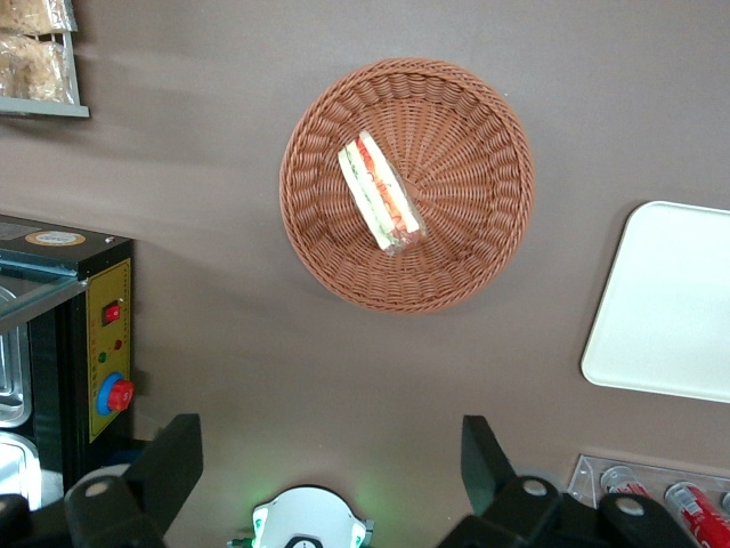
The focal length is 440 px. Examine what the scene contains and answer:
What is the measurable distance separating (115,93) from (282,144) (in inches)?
8.35

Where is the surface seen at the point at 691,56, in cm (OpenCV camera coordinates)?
(37.2, -25.7, 50.7)

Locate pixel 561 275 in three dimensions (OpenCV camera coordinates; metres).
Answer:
(0.261, -0.006, 0.594)

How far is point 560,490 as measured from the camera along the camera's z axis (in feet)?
0.342

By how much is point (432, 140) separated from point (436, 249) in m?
0.135

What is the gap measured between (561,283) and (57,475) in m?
0.687

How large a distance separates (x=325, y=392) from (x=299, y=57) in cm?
45.4

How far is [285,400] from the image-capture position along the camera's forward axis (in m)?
0.671

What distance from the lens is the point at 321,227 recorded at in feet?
1.860

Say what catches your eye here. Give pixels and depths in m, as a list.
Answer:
- sandwich (381, 193): 0.474 m
- tray (667, 307): 0.601 m
- basket (478, 256): 0.554 m

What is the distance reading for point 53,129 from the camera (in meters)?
0.557

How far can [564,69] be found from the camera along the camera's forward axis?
1.690ft

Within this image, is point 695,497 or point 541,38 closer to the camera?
point 541,38

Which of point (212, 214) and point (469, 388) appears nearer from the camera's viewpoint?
point (212, 214)

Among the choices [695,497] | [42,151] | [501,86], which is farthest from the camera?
[695,497]

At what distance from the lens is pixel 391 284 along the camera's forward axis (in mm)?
577

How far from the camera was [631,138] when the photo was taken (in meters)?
0.536

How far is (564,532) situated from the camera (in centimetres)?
9.7
